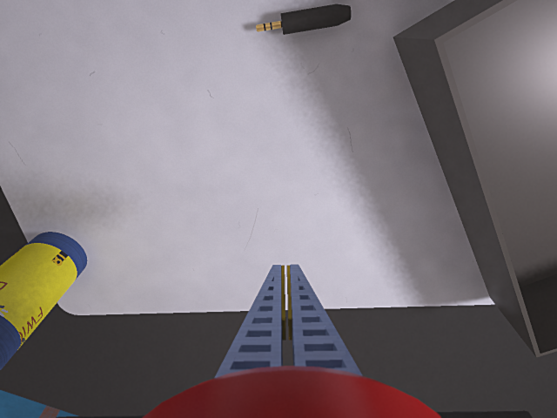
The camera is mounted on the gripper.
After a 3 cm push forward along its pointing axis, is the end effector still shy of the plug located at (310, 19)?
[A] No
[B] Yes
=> B
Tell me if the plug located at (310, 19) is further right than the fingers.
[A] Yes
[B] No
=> A
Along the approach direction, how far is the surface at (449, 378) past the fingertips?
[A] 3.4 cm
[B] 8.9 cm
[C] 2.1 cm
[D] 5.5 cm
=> B
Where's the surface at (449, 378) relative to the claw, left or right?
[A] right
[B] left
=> A
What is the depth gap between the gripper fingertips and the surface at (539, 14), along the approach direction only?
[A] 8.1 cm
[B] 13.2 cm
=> A
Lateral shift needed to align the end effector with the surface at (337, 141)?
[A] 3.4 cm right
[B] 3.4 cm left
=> A
